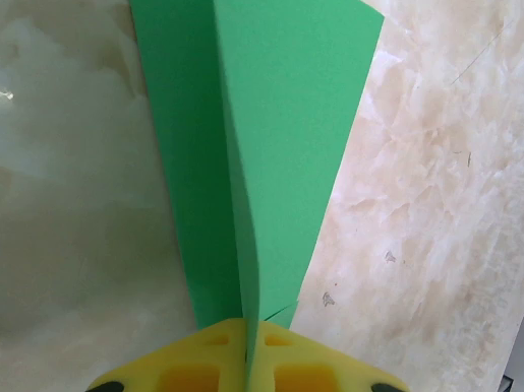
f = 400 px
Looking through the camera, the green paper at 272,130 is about 12.9 cm away.
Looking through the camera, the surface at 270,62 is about 12.3 cm away.
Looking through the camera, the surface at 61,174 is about 9.2 cm away.
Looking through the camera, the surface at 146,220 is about 11.1 cm away.
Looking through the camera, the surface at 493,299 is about 40.6 cm away.
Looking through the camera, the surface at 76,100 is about 9.0 cm away.
